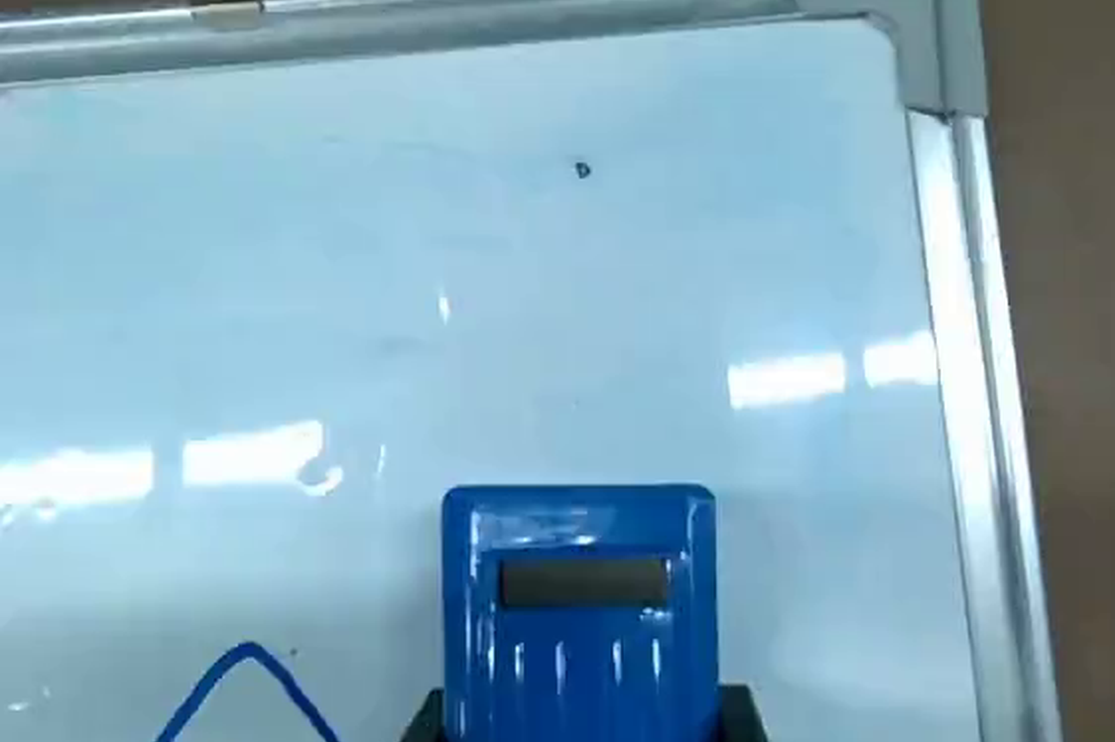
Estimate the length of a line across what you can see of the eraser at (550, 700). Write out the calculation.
Real span ≈ 4.7 cm
Opposite edges: (443, 700), (721, 700)
Apparent span = 721 - 443 = 278 px
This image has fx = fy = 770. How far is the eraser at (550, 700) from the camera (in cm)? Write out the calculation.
Distance = focal length * real span / apparent span = 770 * 4.7 / 278 = 13.0 cm
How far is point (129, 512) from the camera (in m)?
0.177
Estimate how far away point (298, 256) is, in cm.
18.1
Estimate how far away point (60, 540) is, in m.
0.177
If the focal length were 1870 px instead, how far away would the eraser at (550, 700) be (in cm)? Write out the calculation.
Distance = focal length * real span / apparent span = 1870 * 4.7 / 278 = 31.6 cm
